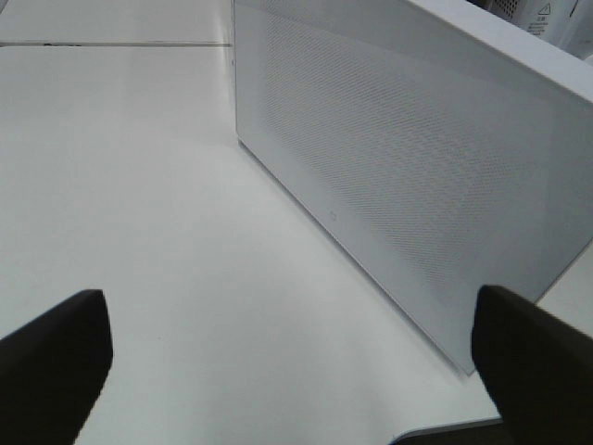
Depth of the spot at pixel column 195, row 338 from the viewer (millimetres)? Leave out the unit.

373

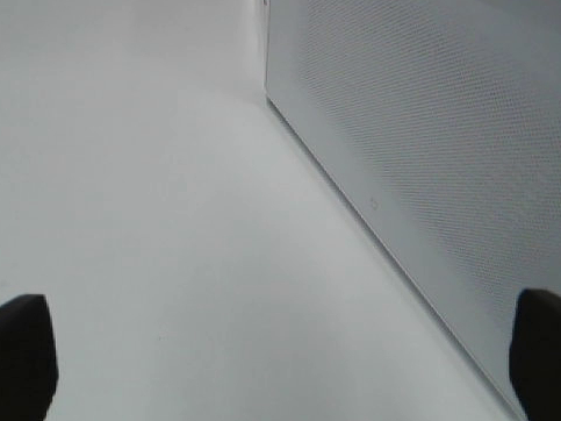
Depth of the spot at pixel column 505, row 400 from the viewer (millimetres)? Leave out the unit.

366

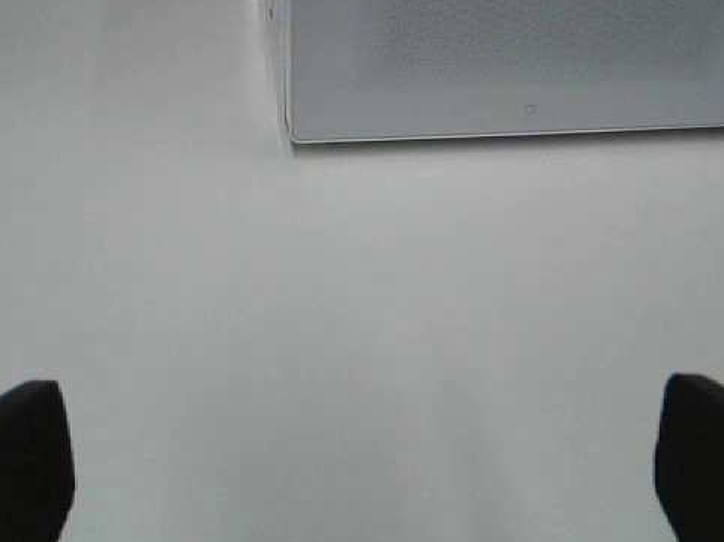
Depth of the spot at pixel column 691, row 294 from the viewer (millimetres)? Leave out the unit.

462

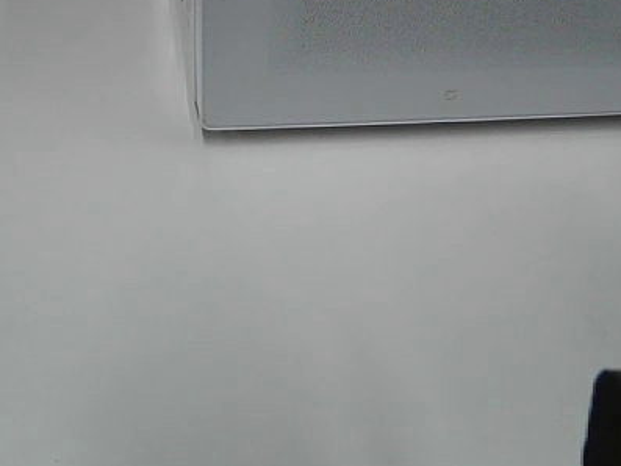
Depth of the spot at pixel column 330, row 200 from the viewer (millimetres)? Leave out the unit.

502

